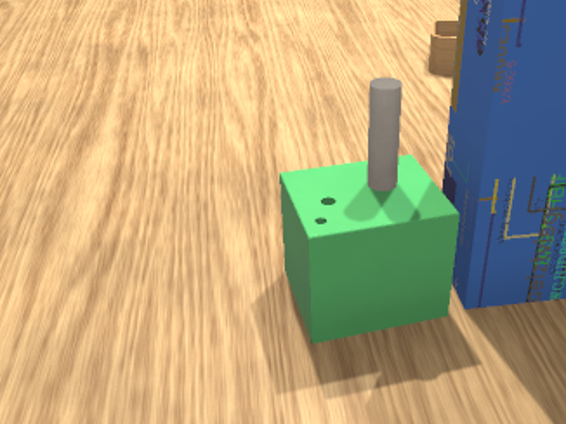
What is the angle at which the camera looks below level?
32 degrees.

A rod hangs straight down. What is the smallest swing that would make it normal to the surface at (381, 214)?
0 degrees.

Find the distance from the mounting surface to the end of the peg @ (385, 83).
6 cm.

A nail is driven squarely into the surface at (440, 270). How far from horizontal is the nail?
0 degrees.

